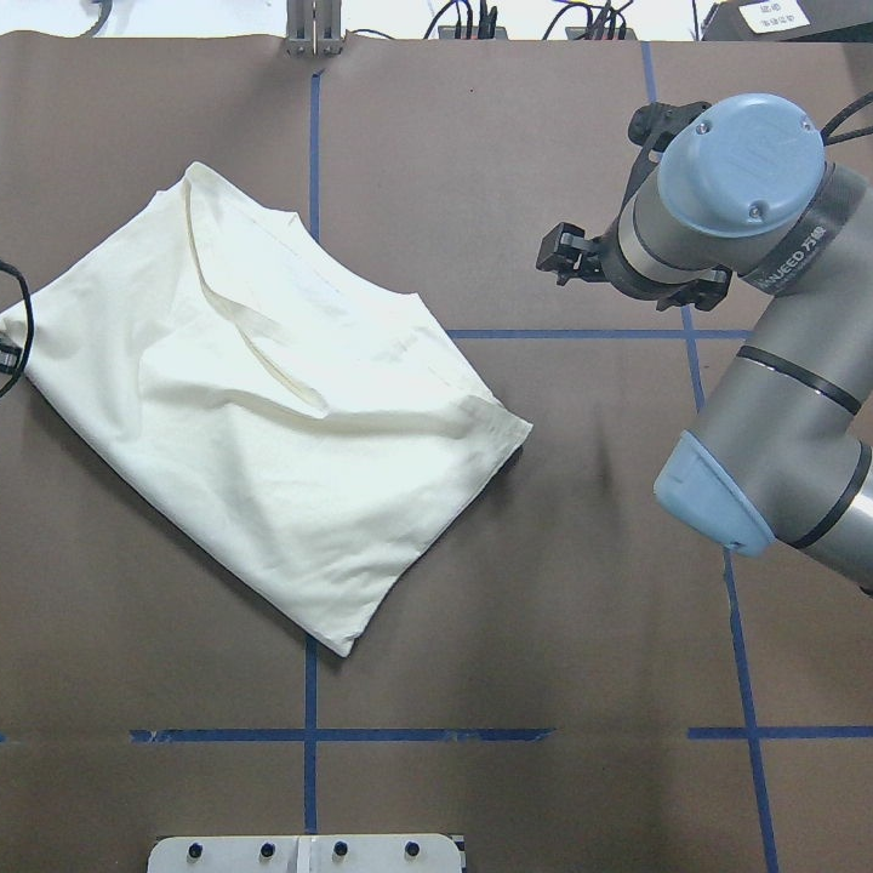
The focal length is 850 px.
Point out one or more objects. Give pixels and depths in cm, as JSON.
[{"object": "aluminium frame post", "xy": [313, 27], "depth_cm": 99.0}]
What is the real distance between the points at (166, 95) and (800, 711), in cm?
93.6
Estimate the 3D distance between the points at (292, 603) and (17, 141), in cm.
62.4
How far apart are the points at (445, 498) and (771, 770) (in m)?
0.372
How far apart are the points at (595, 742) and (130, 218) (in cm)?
71.3
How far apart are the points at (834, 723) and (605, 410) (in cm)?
35.0
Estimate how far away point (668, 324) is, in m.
0.904
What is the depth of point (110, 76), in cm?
102.2
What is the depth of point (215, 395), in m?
0.852
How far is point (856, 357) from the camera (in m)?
0.477
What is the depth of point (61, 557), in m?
0.815
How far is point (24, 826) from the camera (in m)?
0.731
